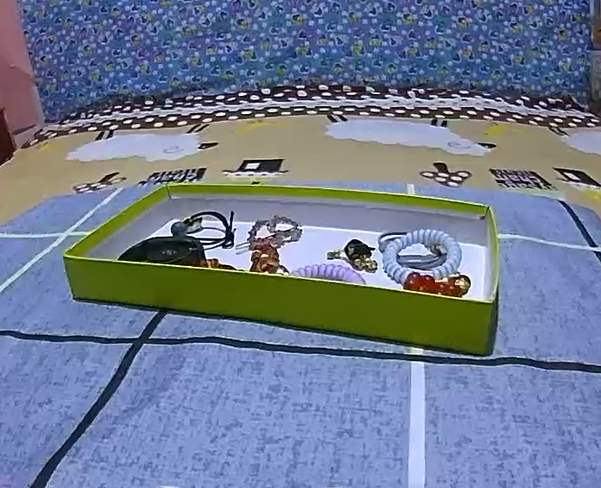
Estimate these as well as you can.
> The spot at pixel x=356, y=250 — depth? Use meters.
0.364 m
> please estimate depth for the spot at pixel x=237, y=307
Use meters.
0.310 m
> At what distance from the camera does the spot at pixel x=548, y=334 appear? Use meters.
0.288 m
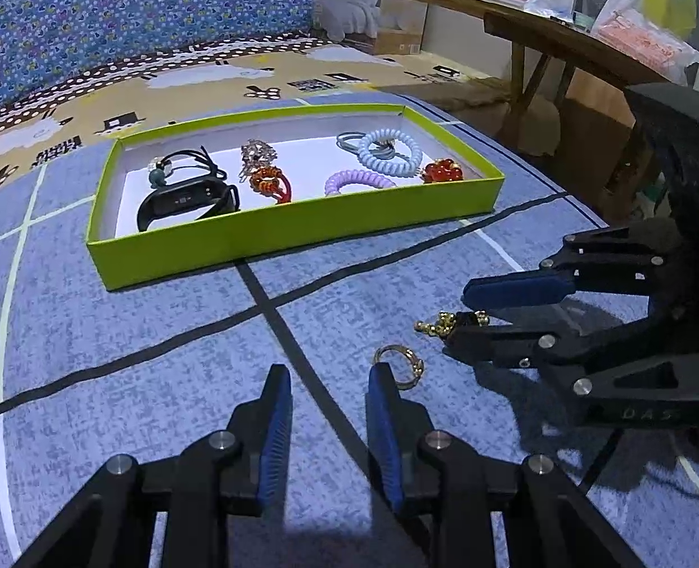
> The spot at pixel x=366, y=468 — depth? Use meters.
0.117 m
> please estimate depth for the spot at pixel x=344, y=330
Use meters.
0.161 m
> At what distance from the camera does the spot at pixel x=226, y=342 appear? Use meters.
0.148 m
